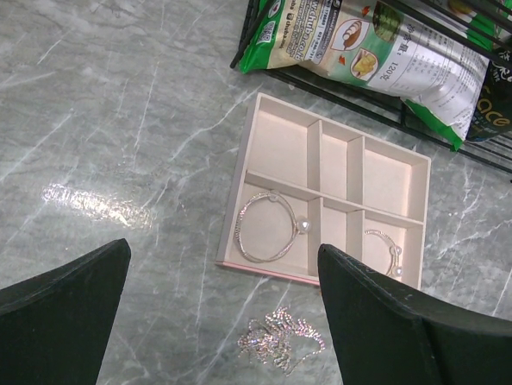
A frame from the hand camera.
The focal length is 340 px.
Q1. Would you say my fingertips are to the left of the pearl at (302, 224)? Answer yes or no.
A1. yes

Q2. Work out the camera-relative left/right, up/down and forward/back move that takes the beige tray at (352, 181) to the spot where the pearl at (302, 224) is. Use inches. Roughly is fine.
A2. left 2, down 2, back 1

